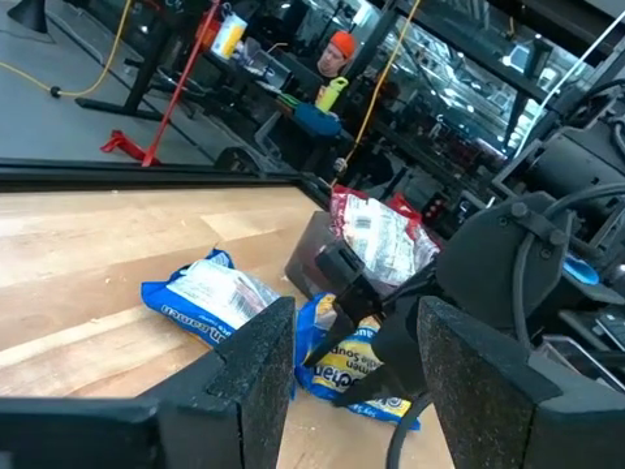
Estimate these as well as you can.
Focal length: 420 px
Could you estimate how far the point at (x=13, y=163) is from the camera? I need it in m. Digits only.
0.36
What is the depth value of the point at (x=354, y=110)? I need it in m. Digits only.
3.01
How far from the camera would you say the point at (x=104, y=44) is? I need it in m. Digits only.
3.69
